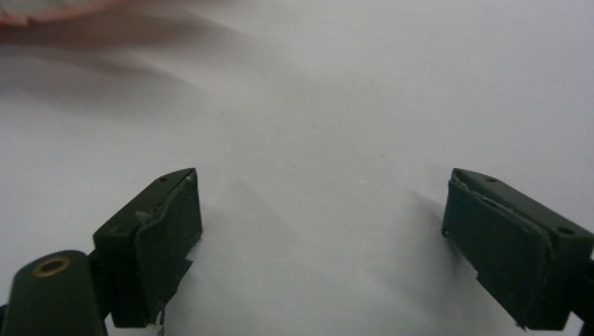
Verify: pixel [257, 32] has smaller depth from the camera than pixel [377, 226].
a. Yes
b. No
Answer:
b
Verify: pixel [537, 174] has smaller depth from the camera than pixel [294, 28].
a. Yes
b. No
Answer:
a
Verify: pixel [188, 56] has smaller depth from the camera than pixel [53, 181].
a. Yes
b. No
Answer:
b
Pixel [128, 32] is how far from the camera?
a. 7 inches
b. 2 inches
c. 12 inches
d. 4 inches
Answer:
a
